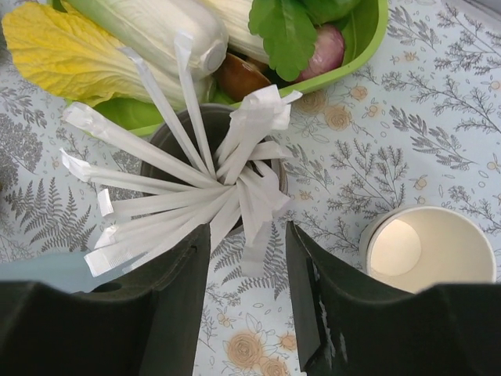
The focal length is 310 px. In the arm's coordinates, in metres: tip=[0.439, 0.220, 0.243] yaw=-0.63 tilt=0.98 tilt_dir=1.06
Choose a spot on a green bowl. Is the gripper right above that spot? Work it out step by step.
Green bowl: at (364, 30)
Where the gripper would land: (258, 229)
Offset right in the image ≈ 0.088 m
Offset up in the image ≈ 0.198 m
Image right, in the arm's axes = (cos(yaw), sin(yaw)) = (cos(-0.63), sin(-0.63)) = (0.808, -0.589)
Image up, in the arm's axes = (-sin(yaw), cos(yaw)) = (0.589, 0.808)
Move = offset right × image right + offset up × image up = 0.088 × (0.808, -0.589) + 0.198 × (0.589, 0.808) = (0.188, 0.108) m
New position = tip + move = (0.439, 0.220) + (0.188, 0.108) = (0.627, 0.328) m
Length of the move = √(0.188² + 0.108²) = 0.217 m
Lined up (within 0.02 m)? 0.217 ≥ 0.02, so no
